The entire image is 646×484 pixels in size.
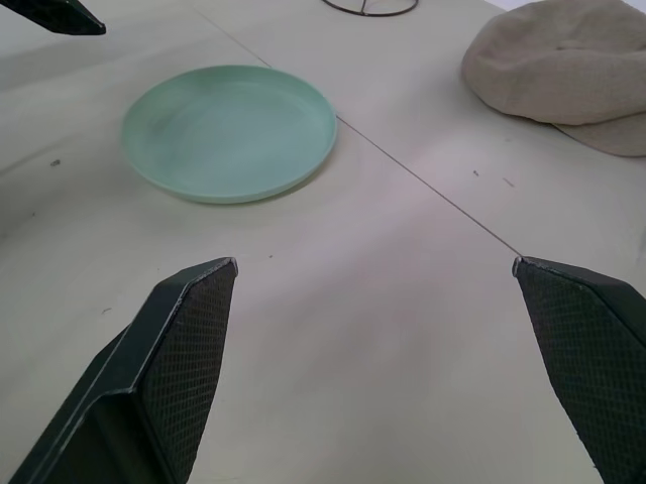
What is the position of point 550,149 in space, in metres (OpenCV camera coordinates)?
(0.234, -0.093, 0.398)

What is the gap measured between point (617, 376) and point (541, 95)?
16.33 inches

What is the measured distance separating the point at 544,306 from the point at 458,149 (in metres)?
0.333

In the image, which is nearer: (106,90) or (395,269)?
(395,269)

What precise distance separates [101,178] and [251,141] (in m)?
0.134

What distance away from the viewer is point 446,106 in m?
0.436

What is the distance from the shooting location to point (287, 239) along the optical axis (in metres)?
0.307

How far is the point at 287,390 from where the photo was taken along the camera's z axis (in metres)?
0.233

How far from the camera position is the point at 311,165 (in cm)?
35.2

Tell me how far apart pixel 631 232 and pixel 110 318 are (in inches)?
16.33

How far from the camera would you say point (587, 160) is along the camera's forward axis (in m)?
0.389

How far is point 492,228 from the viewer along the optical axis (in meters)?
0.332

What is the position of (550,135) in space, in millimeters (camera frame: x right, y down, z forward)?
(242, -111, 413)

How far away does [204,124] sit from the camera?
38.5 centimetres

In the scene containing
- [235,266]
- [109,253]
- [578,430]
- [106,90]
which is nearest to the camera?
[578,430]

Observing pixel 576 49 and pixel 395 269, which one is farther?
pixel 576 49

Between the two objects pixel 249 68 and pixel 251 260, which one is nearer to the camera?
pixel 251 260

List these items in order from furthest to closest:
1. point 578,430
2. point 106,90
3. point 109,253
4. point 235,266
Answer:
point 106,90
point 109,253
point 235,266
point 578,430

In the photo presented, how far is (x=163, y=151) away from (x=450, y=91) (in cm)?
32.1

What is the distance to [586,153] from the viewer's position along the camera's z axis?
0.396 meters

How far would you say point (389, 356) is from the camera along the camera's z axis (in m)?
0.253

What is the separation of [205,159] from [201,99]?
0.092 meters

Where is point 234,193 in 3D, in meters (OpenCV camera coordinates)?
(-0.069, -0.040, 0.326)
